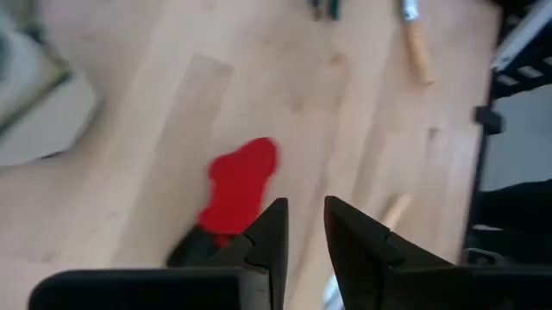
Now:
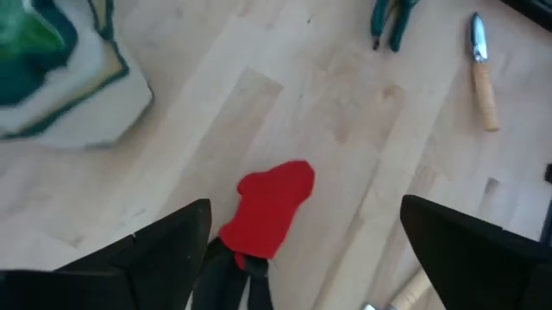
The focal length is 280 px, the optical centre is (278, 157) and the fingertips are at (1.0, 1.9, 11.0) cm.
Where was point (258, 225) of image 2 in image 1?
[234, 205]
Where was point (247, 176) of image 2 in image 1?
[216, 160]
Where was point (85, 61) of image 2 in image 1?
[20, 69]
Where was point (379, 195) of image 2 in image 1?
[339, 157]
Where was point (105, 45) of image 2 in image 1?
[38, 48]
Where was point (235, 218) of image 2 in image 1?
[211, 202]
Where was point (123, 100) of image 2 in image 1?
[69, 105]
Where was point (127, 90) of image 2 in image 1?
[71, 94]
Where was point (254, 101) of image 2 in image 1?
[207, 86]
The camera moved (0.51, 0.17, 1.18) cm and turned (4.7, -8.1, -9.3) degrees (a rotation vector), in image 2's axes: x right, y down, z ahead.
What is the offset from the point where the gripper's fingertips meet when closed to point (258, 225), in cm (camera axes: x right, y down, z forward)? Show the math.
In image 1: (234, 205)
Lens distortion: small
With the camera's turn undone = (234, 205) rotated by (-4.7, 8.1, 9.3) degrees = (264, 223)
Shift in x = 264 - 258 = 6 px, too small to triangulate
Depth: about 23.5 cm
Right of the camera = (x - centre x) * depth / focal length = (258 - 278) * 23.5 / 280 = -1.7 cm
Down from the camera = (y - centre y) * depth / focal length = (225 - 157) * 23.5 / 280 = 5.7 cm
Offset = (right, down, depth) - fingertips = (-1.7, 5.7, 23.5) - (1.0, 1.9, 11.0) = (-2.7, 3.8, 12.5) cm
Is that point where the fingertips would close? no
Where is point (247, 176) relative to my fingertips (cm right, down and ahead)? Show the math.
In image 1: (216, 160)
Lens distortion: small
With the camera's turn undone = (216, 160) rotated by (-4.7, 8.1, 9.3) degrees = (255, 176)
Shift in x = 255 - 247 = 8 px, too small to triangulate
Depth: about 26.3 cm
Right of the camera = (x - centre x) * depth / focal length = (247 - 278) * 26.3 / 280 = -2.9 cm
Down from the camera = (y - centre y) * depth / focal length = (176 - 157) * 26.3 / 280 = 1.8 cm
Offset = (right, down, depth) - fingertips = (-2.9, 1.8, 26.3) - (1.0, 1.9, 11.0) = (-3.9, -0.1, 15.3) cm
Is that point where the fingertips would close? no
